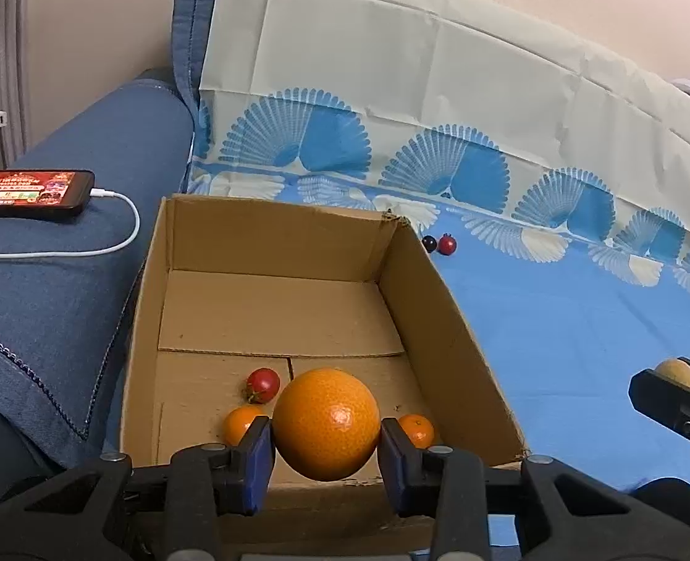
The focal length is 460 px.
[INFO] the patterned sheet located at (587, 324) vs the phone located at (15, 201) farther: patterned sheet
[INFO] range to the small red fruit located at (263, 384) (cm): 40.6
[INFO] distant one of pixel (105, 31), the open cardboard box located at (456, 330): pixel (105, 31)
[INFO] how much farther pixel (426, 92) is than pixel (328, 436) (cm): 67.2
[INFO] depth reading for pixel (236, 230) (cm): 51.6
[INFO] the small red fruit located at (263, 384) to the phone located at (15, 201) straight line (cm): 28.9
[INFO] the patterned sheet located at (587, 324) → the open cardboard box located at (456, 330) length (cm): 40.7
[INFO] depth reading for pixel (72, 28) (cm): 80.0
